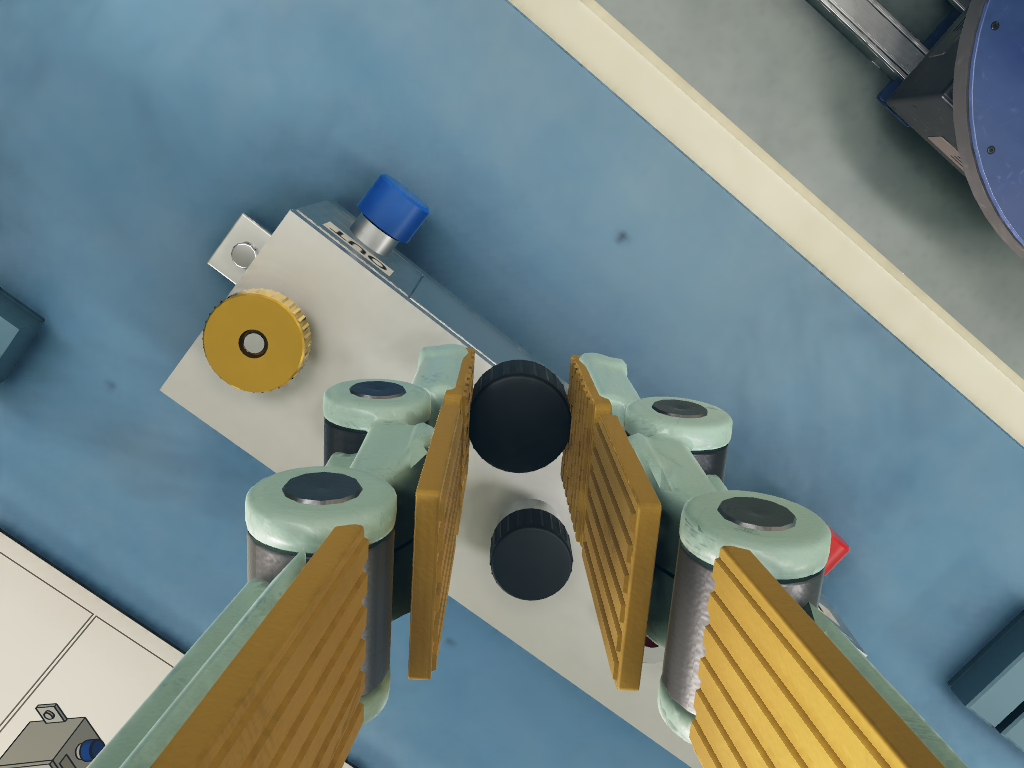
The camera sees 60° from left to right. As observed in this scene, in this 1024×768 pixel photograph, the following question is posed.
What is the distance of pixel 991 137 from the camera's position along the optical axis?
0.91 m

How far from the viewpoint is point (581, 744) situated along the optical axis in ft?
1.28

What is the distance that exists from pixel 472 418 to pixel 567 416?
0.074 ft

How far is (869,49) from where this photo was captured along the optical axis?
1.10m

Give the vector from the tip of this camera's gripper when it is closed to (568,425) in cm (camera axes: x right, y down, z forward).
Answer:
(1.1, -0.4, 1.1)

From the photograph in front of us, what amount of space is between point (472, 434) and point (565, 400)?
0.93 inches

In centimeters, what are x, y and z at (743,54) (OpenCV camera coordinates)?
(29.5, -42.0, 112.7)

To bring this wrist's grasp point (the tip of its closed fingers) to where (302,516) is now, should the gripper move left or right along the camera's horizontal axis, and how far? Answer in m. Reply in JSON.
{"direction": "left", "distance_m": 0.029}

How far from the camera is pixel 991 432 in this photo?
354mm

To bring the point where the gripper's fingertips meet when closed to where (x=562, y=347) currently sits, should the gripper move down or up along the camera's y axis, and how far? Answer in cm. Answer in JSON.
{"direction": "up", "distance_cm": 2.8}

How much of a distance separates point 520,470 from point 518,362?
0.086ft

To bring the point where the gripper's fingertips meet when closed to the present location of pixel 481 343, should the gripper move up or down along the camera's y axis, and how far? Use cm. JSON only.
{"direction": "up", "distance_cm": 2.7}

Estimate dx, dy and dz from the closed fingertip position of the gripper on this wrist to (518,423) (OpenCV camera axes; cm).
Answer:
(0.0, -0.4, 1.1)

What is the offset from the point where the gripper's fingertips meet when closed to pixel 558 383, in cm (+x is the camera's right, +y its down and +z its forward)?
(0.9, -1.4, 1.6)

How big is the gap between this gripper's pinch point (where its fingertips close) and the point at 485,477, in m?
0.09

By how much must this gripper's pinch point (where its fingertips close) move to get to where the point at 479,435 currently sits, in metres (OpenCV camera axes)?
(-0.010, -0.001, 0.011)

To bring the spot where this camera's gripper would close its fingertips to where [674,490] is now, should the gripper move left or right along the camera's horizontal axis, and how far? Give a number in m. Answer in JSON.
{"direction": "right", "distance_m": 0.024}

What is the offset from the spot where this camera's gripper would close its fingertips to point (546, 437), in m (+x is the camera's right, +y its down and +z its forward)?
(0.006, -0.001, 0.012)

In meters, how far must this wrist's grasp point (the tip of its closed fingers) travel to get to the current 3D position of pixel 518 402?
0.01

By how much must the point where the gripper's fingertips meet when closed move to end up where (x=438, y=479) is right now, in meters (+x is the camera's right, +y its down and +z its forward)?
(-0.013, 0.001, -0.066)
